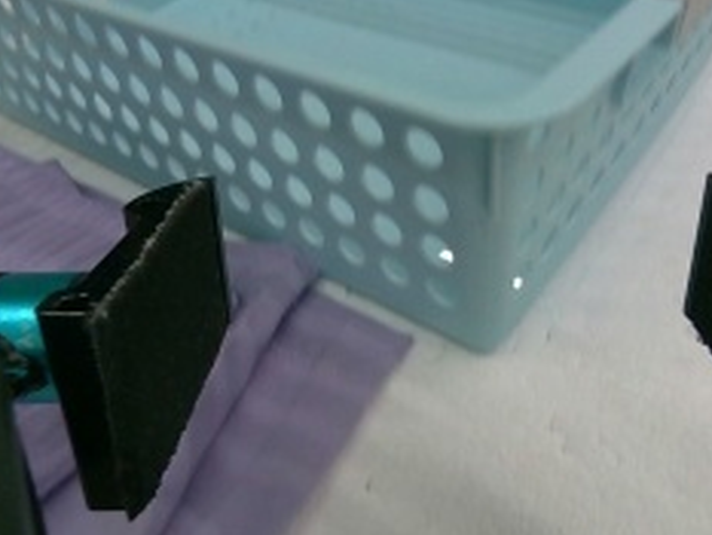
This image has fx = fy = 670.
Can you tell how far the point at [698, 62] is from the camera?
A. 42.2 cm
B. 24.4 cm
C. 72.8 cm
B. 24.4 cm
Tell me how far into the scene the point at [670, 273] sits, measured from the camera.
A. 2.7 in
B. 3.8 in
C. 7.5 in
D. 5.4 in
C. 7.5 in
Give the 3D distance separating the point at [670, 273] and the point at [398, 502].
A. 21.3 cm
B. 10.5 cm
B. 10.5 cm
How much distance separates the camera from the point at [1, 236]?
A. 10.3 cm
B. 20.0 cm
B. 20.0 cm
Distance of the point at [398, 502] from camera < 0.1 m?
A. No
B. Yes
A. No
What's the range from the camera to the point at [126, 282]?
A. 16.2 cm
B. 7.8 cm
B. 7.8 cm
